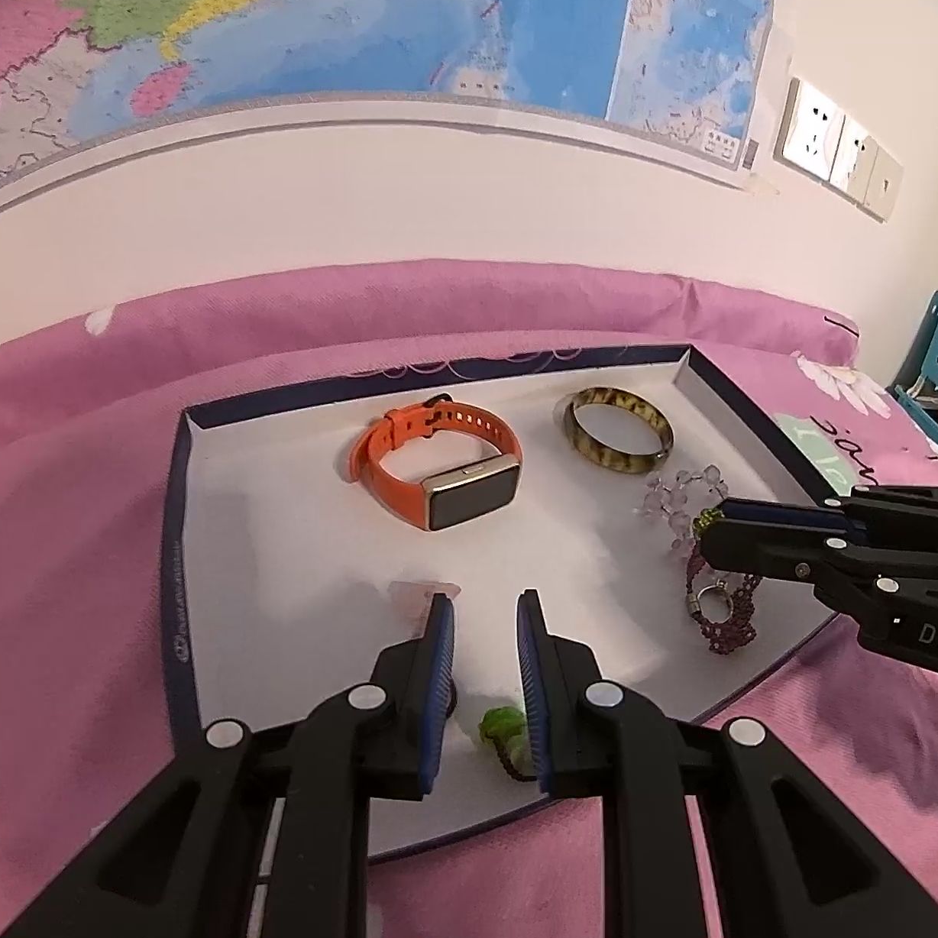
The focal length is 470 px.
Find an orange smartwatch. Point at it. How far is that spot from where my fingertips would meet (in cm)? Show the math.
Where the fingertips would meet: pixel (482, 610), depth ≈ 13.1 cm
Orange smartwatch: pixel (446, 499), depth ≈ 17.7 cm
Ahead = object depth − fingertip depth = 17.7 − 13.1 = 4.6 cm
Right of the fingertips ≈ -1.4 cm
Down from the fingertips ≈ -3.0 cm
Distance = √(ahead² + right² + down²) = √(4.6² + (-1.4)² + (-3.0)²) = 5.7 cm
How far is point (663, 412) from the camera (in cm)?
26.8
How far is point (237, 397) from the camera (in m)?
0.187
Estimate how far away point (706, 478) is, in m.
0.229
